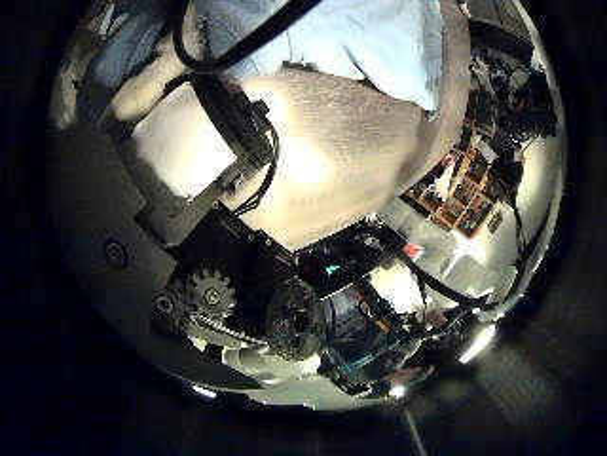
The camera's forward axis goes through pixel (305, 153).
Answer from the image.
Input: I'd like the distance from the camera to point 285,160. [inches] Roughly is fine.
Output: That's 6in.
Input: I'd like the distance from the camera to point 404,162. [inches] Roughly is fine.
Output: That's 10in.
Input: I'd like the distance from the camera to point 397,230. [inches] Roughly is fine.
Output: That's 14in.
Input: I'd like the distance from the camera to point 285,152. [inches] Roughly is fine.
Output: That's 5in.
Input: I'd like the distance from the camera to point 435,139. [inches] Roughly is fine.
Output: That's 12in.
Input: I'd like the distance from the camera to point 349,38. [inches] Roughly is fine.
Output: That's 4in.
